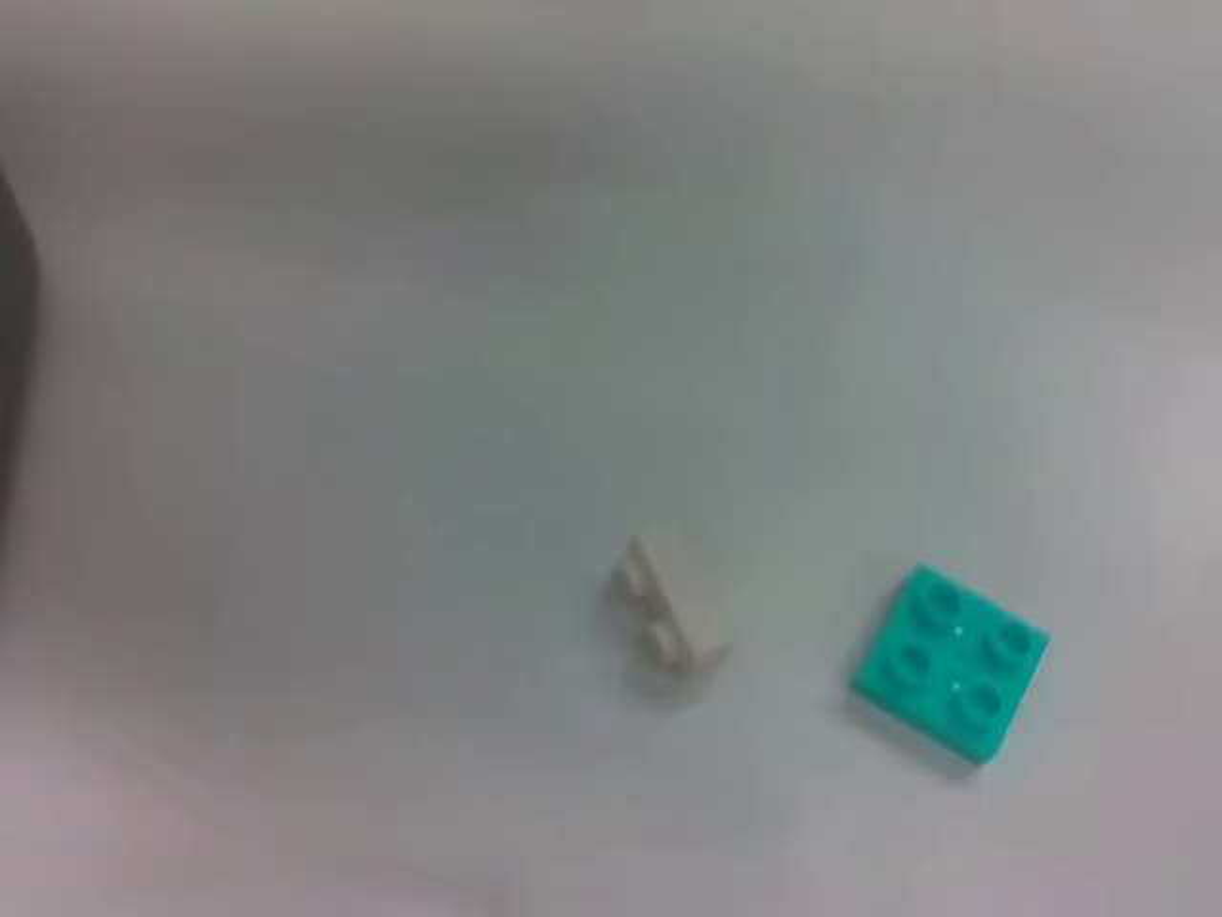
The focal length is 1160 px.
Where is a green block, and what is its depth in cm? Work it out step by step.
Location: (951, 660)
Endpoints: (918, 728), (989, 602)
Size in pixels = √((989 − 918)² + (728 − 602)²) = 145 px
Real size ≈ 3.2 cm
Distance = focal length × real size ÷ size in pixels = 1160 × 3.2 ÷ 145 = 25.6 cm
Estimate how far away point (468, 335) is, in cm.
28.5
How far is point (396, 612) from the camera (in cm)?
25.1
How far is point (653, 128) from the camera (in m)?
0.320
